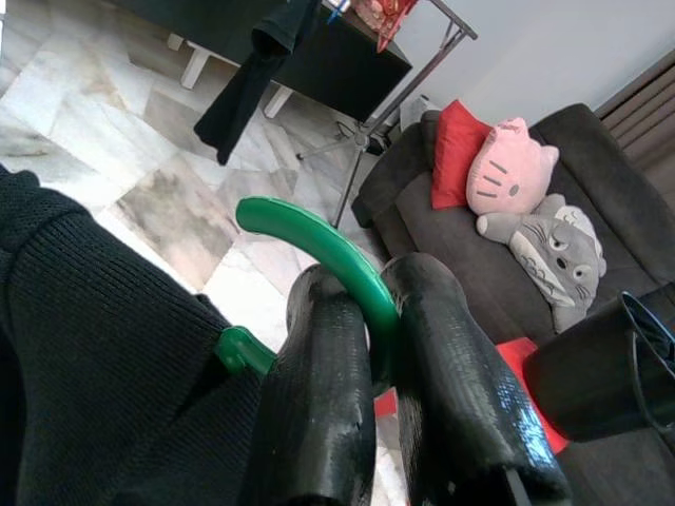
**Question:** Work out which of the spot at pixel (x=209, y=472) and the spot at pixel (x=161, y=150) is closer to the camera.
**Answer:** The spot at pixel (x=209, y=472).

**Question:** Which is farther away in this picture, the spot at pixel (x=524, y=131) or the spot at pixel (x=234, y=263)?
**Answer:** The spot at pixel (x=524, y=131).

**Question:** Next: the spot at pixel (x=250, y=214) or the spot at pixel (x=130, y=200), which is closer to the camera?
**Answer:** The spot at pixel (x=250, y=214).

**Question:** Along the viewing direction, how far away is the spot at pixel (x=50, y=270)?
**Answer:** 0.110 metres.

